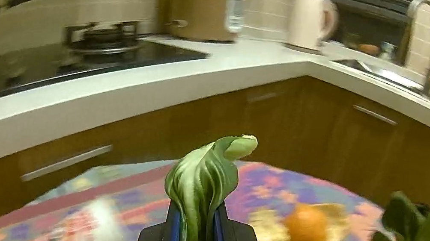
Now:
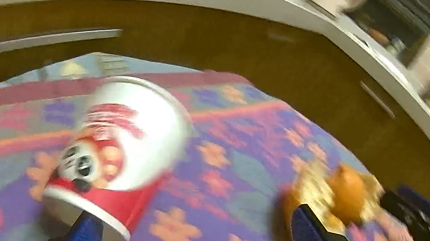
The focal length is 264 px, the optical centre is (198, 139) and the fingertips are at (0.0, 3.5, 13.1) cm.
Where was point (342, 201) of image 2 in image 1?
[300, 234]
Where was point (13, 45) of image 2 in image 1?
[36, 174]
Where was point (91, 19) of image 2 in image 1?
[87, 142]
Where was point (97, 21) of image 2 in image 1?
[92, 142]
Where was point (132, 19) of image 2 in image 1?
[119, 133]
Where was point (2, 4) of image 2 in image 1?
[14, 152]
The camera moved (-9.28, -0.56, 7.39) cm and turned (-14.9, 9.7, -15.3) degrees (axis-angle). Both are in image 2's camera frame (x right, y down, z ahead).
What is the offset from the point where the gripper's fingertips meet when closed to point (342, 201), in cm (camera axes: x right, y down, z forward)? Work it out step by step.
Match in image 1: (300, 234)
Lens distortion: too large to triangulate
Depth by eye ≈ 21.6 cm
Right of the camera ≈ 13.6 cm
Down from the camera ≈ 5.9 cm
From the fingertips = (right, down, depth) - fingertips = (13.6, 5.9, 21.6) - (0.0, 3.5, 13.1) = (13.6, 2.4, 8.5) cm
Is that point where the fingertips would close? no
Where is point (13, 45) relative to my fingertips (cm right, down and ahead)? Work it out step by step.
Match in image 1: (36, 174)
Lens distortion: too large to triangulate
Depth by eye ≈ 19.5 cm
Right of the camera ≈ -17.7 cm
Down from the camera ≈ -9.0 cm
From the fingertips = (right, down, depth) - fingertips = (-17.7, -9.0, 19.5) - (0.0, 3.5, 13.1) = (-17.7, -12.5, 6.4) cm
Is that point where the fingertips would close? no
